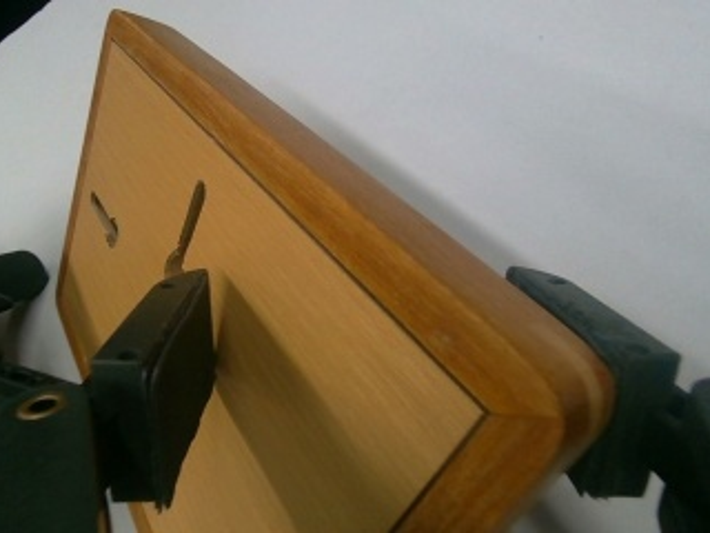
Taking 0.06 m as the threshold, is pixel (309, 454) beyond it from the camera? yep
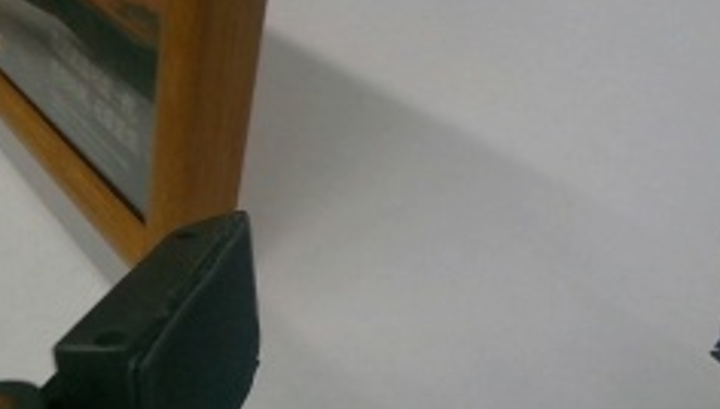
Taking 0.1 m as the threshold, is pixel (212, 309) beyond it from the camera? nope
